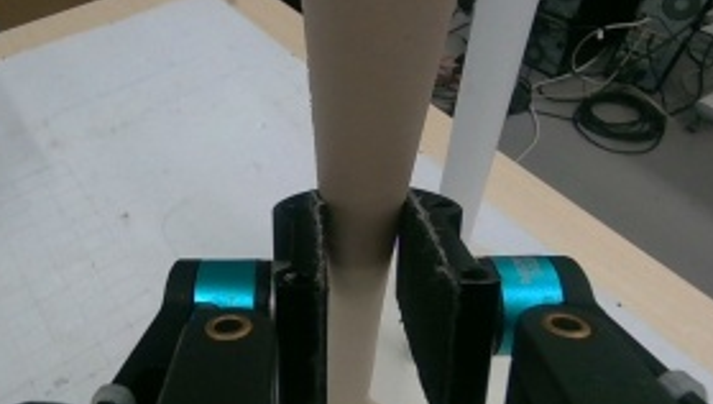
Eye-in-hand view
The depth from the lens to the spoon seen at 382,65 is seven centimetres.
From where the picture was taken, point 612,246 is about forty-five centimetres away.
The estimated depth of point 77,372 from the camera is thirty-five centimetres.
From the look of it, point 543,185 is fifty centimetres from the camera.
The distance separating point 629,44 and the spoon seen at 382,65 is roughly one hundred seventy-three centimetres.
